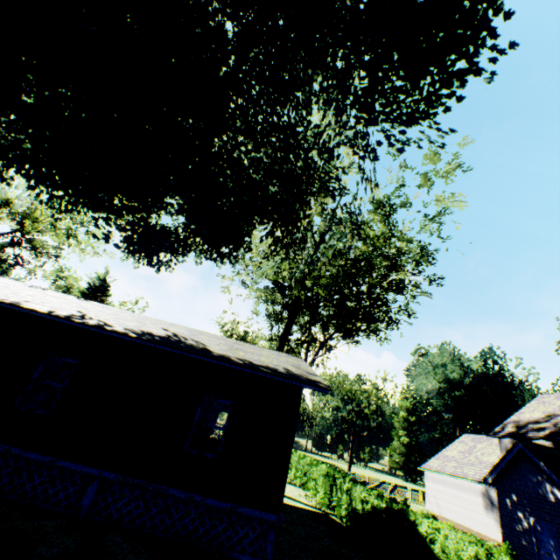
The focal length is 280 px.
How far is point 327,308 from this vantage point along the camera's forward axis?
98.2 feet

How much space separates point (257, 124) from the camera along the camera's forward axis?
33.3 ft

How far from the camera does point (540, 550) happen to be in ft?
44.4

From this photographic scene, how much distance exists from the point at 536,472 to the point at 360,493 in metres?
9.90

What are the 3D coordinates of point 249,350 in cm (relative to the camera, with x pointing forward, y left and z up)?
(1213, 131, -305)

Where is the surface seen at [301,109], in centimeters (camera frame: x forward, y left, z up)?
(1269, -97, 771)

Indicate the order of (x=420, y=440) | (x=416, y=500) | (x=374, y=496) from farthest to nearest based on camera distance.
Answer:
(x=420, y=440) → (x=416, y=500) → (x=374, y=496)

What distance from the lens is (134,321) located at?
1130 cm

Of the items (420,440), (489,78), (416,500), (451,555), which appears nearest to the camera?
(451,555)

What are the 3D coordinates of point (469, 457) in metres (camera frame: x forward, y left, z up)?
(27.11, -18.34, -17.16)

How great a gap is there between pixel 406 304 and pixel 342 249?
835cm

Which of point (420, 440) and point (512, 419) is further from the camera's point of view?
point (420, 440)

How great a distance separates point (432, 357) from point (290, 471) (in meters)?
64.4

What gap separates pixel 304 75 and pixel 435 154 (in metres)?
13.7

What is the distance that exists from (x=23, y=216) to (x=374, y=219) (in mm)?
30708

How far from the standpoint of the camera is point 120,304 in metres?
55.8

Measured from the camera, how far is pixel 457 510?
80.4 feet

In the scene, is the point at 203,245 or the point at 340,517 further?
the point at 340,517

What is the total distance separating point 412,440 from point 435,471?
59279 mm

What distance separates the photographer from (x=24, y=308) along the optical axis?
8047mm

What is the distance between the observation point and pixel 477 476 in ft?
77.4

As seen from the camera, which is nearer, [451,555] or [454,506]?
[451,555]

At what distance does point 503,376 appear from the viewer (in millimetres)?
65438
